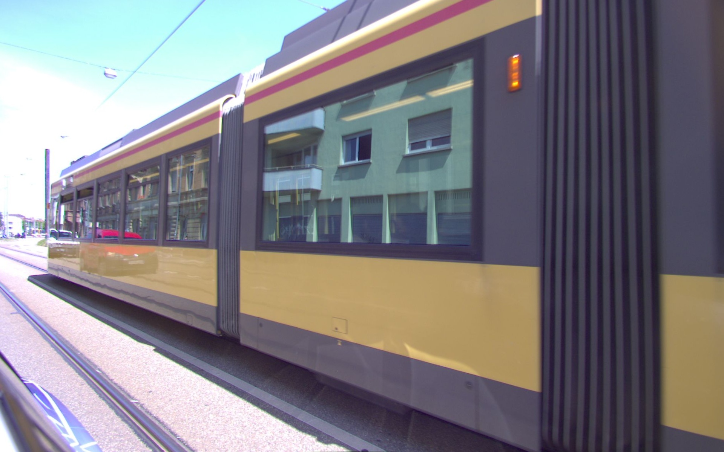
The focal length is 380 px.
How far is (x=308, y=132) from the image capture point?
319 centimetres

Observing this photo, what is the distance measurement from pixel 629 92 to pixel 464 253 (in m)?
1.09

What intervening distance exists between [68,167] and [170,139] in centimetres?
764

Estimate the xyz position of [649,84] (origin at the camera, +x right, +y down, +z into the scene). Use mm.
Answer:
(1297, -604, 1662)

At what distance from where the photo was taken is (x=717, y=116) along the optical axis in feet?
5.06

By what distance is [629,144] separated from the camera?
1.70 metres

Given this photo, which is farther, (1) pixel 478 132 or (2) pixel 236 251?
(1) pixel 478 132

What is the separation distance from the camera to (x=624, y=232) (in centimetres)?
171

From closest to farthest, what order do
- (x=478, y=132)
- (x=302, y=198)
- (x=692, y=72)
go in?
(x=692, y=72) → (x=302, y=198) → (x=478, y=132)

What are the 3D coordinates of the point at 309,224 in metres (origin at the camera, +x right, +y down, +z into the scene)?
(-0.39, 0.00, 3.14)

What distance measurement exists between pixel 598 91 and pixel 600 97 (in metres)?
0.03

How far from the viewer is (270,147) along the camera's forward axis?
3.70 metres

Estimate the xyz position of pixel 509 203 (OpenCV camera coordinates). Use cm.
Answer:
(85, -11, 210)

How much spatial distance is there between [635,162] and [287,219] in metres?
2.51

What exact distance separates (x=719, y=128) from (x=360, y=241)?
206cm

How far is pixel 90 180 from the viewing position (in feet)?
25.8

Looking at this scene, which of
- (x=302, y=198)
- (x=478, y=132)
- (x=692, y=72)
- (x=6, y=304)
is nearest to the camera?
(x=692, y=72)

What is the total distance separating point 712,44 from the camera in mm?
1581

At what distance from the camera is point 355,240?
280cm

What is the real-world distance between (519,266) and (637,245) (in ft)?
10.1

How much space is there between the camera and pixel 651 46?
162 centimetres

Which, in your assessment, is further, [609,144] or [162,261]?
[162,261]
